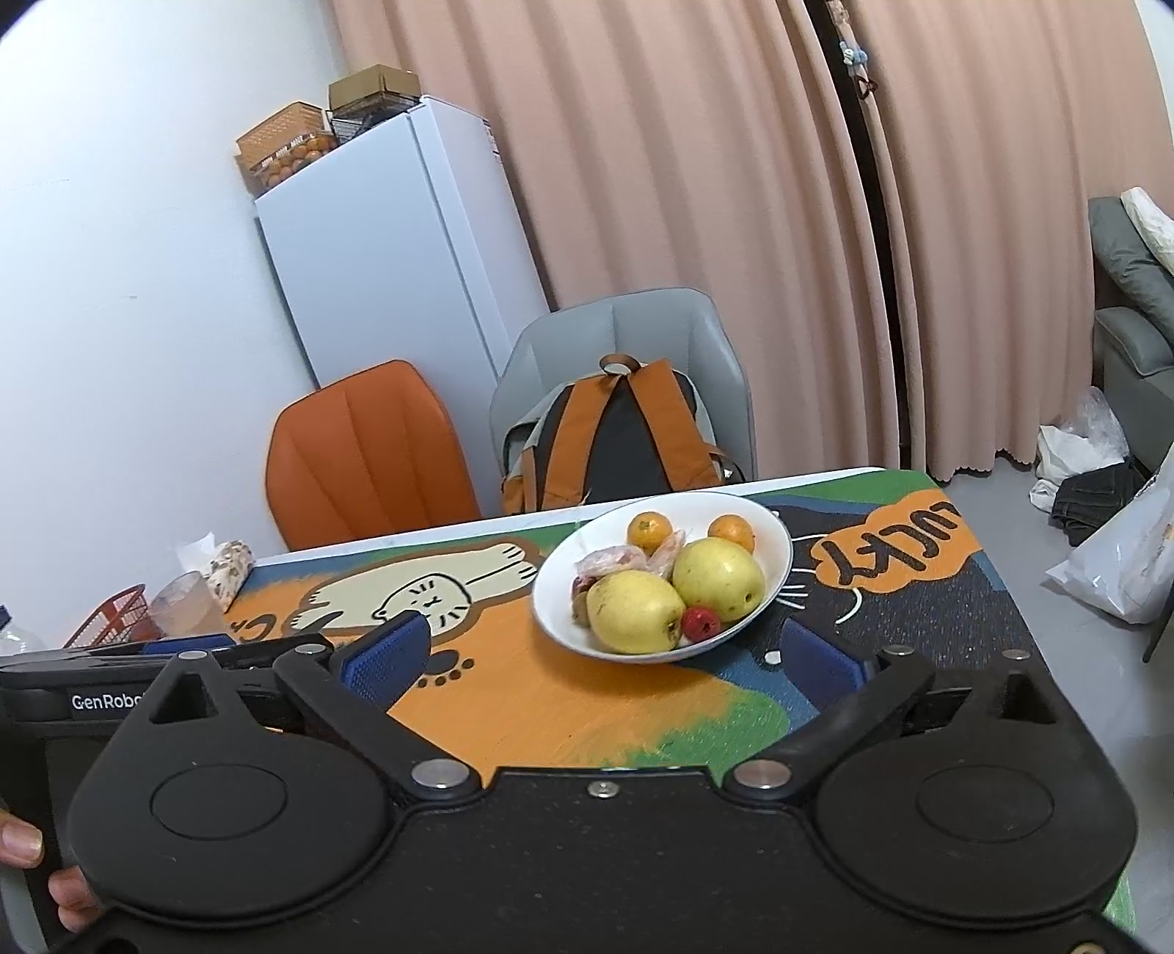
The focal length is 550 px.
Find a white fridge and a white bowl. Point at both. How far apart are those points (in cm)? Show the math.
White fridge: at (397, 240), depth ≈ 106.7 cm
White bowl: at (690, 511), depth ≈ 48.7 cm
Offset in the image plane ≈ 77.7 cm
Depth offset = 106.7 - 48.7 = 58.0 cm
Total distance = sqrt(offset in the image plane^2 + depth offset^2) = sqrt(77.7^2 + 58.0^2) = 97.0 cm
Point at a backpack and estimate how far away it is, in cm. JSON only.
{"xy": [633, 432], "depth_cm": 82.6}
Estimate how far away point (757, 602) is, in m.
0.358
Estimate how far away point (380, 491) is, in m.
1.196
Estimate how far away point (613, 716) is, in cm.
34.5
